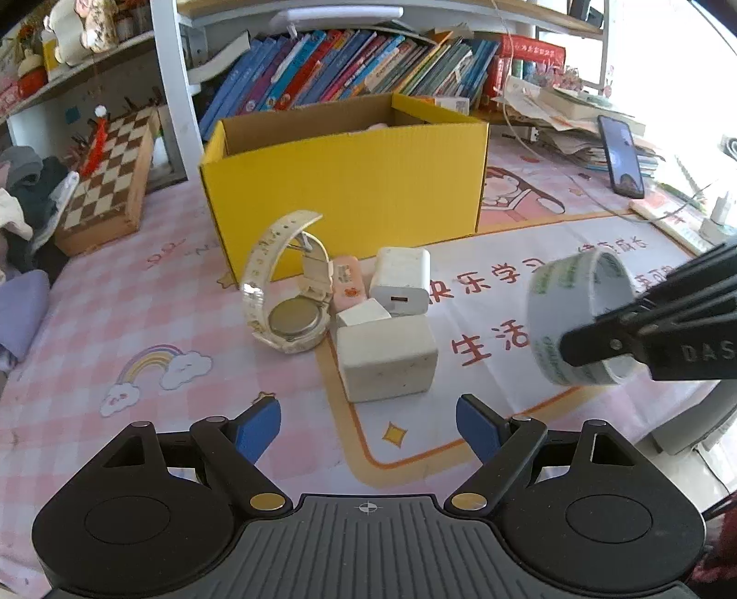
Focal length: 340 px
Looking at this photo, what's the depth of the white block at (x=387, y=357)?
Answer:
17.9 centimeters
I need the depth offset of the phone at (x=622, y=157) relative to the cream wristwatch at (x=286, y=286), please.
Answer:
14.9 centimeters
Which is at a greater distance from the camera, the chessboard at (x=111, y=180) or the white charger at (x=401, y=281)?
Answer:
The chessboard
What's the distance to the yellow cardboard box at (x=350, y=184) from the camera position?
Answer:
25.5 centimeters
